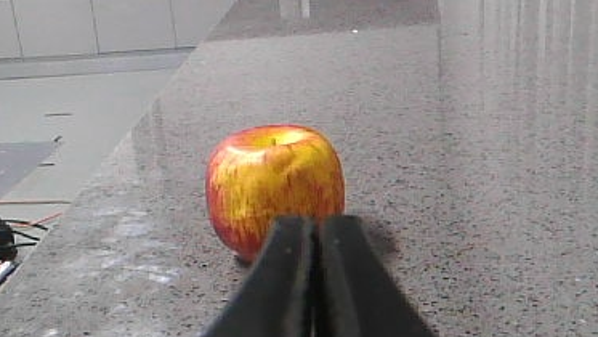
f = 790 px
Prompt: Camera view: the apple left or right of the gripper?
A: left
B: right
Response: A

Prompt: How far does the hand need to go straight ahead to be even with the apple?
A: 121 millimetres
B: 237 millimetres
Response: B

